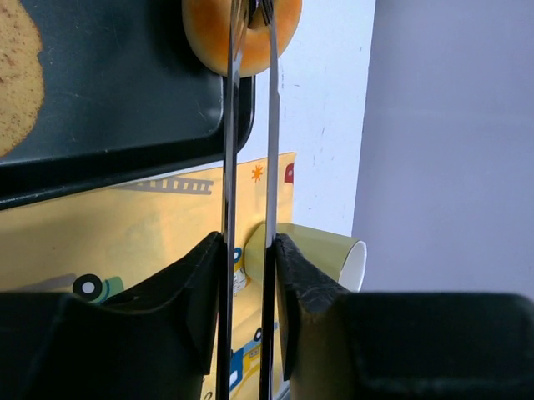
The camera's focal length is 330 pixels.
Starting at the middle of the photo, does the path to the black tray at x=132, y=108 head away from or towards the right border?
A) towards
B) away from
B
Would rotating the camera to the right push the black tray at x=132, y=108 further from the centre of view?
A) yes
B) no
A
